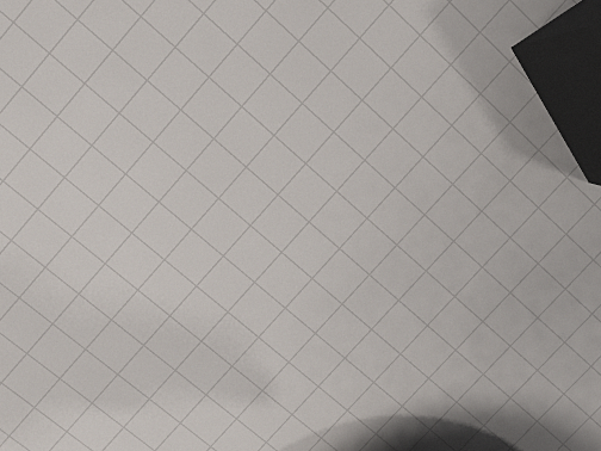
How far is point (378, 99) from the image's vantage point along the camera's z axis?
0.207 m

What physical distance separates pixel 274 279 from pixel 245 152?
45 mm

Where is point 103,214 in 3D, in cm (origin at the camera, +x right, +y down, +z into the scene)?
(-6.6, -0.4, 21.2)

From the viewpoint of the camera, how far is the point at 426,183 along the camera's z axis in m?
0.212

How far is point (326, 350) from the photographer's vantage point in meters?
0.222

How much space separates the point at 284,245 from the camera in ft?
0.706

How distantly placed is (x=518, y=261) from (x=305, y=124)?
0.290 feet

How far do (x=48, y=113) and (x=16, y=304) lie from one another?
6.6 centimetres

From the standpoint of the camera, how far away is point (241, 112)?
0.207m

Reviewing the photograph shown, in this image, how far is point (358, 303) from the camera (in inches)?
8.64

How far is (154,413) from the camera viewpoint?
225mm

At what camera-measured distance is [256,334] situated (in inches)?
8.69

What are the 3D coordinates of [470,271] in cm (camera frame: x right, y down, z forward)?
(5.9, 1.6, 21.8)

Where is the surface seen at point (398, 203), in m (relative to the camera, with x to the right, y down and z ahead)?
(0.034, -0.008, 0.213)

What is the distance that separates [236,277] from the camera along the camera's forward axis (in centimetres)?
21.7
